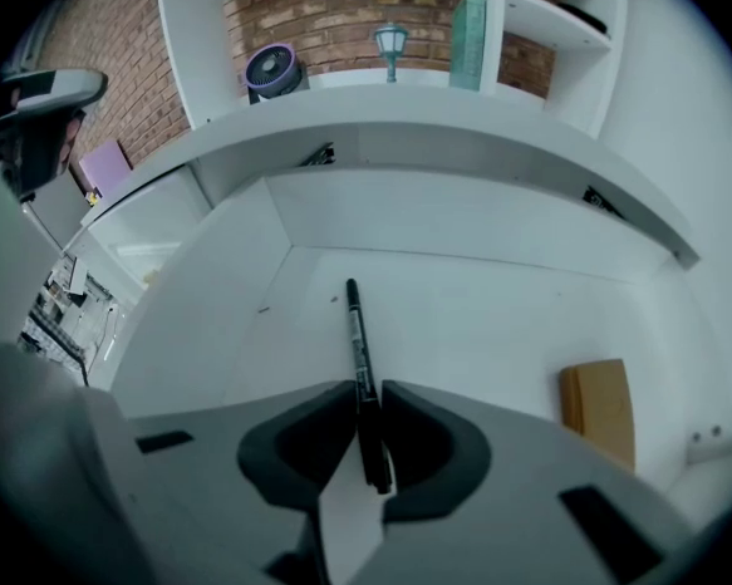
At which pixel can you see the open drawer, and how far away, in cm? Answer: [471, 314], 13 cm
